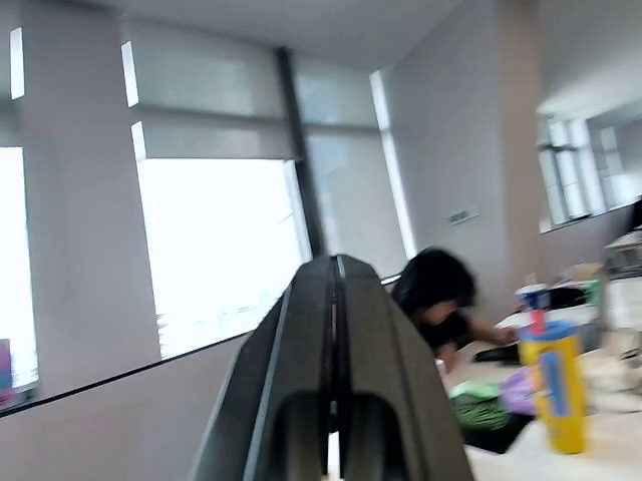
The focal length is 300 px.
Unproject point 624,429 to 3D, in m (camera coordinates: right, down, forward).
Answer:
(0.524, 0.309, 0.522)

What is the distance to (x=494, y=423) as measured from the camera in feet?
2.150

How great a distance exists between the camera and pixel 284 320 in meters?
0.066

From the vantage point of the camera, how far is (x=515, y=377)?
2.245ft

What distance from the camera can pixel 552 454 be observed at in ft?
1.707

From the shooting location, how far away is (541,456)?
1.720 ft

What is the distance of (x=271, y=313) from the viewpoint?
0.229 ft

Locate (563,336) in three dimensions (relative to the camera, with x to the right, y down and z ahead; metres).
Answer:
(0.404, 0.140, 0.521)

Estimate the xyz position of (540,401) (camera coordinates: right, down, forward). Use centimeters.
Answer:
(38.2, 26.3, 54.5)

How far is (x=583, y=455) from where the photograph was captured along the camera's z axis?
49.7 cm

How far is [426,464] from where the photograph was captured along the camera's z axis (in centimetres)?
4.8

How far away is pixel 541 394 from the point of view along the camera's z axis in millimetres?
540

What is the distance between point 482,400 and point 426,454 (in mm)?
857
